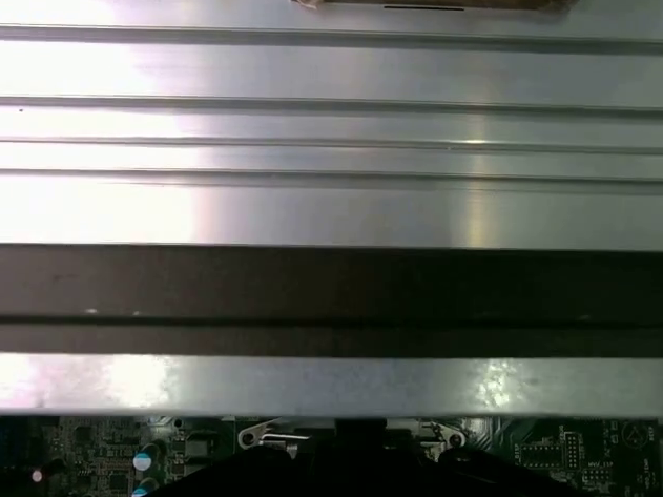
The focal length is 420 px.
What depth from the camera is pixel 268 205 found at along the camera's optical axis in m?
0.22

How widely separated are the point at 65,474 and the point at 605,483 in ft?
0.81

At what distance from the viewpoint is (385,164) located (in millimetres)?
224

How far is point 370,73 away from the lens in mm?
228

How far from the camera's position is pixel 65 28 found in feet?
0.73

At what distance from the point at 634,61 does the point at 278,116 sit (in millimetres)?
199

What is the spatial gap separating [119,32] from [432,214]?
0.19 m

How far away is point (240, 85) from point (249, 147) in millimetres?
34

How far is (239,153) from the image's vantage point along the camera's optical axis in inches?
8.77

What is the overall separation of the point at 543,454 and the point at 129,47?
11.44 inches

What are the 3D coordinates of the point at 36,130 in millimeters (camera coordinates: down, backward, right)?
(-62, -217, -155)

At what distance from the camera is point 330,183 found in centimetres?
22.3

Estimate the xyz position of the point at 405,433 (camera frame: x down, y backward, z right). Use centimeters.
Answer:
(8.5, -18.9, 3.4)

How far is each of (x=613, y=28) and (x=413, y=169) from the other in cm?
13.9

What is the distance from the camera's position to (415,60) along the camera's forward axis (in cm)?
23.0

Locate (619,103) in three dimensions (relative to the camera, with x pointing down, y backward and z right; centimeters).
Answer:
(-7.9, -22.6, 15.7)

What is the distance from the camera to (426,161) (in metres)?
0.22

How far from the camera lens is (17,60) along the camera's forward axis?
0.22m
